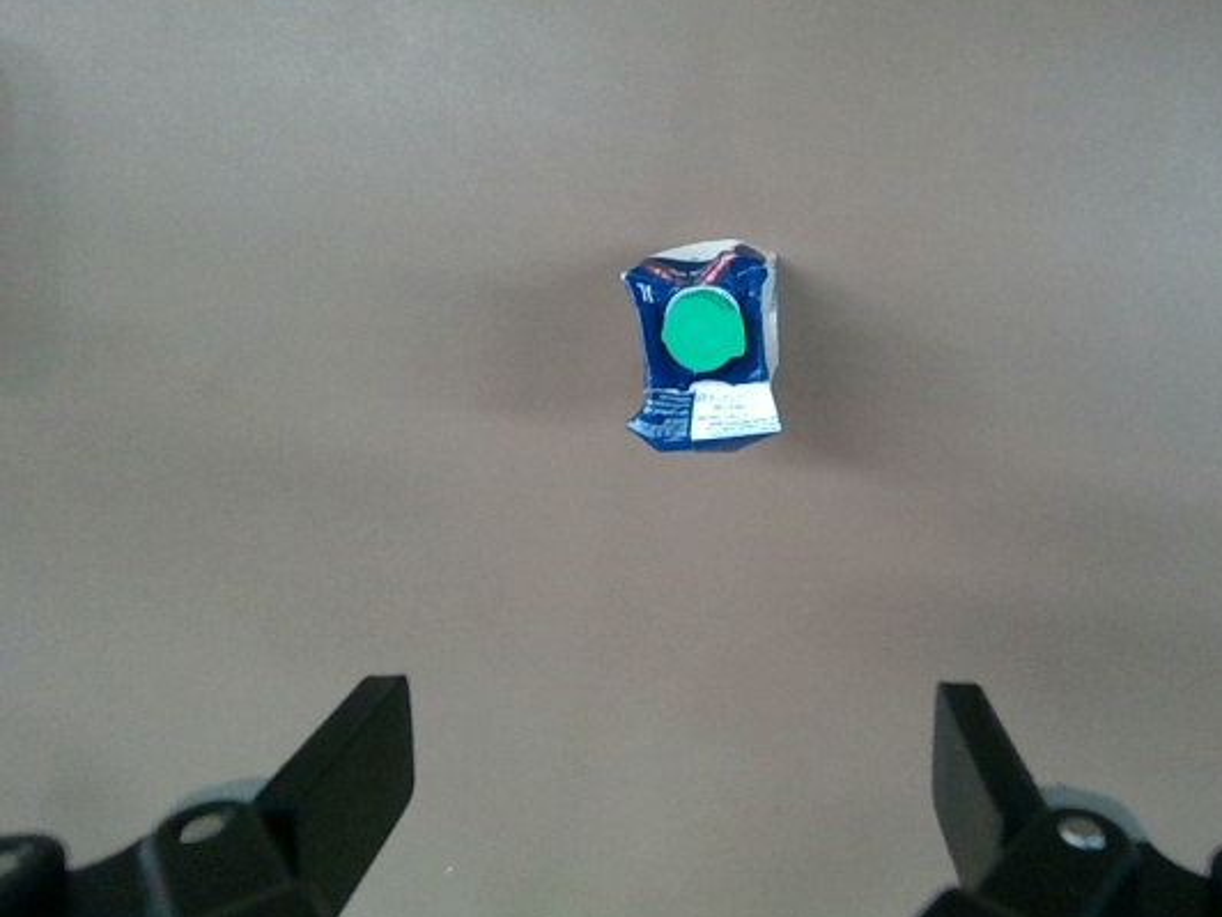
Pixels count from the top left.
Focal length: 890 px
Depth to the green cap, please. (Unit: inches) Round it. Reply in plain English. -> It's about 14 in away.
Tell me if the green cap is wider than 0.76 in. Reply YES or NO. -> YES.
